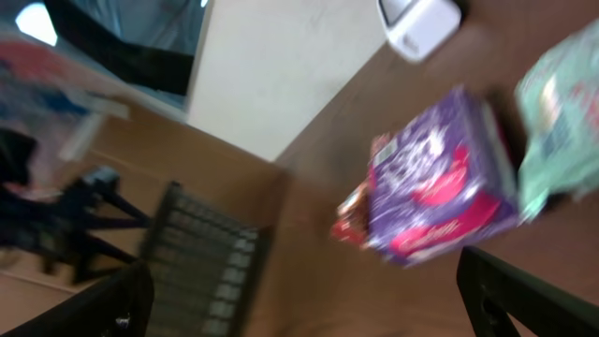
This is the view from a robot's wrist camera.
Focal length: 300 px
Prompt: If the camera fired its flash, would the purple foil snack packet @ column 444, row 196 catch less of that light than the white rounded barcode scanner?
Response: no

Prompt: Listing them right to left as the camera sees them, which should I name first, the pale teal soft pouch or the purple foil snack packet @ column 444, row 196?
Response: the pale teal soft pouch

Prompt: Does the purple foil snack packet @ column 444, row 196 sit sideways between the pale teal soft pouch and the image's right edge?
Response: no

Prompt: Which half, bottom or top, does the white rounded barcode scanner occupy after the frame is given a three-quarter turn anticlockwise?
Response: bottom

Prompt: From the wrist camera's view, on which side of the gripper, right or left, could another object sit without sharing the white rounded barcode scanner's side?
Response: left

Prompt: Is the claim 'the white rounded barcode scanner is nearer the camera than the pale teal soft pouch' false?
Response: yes

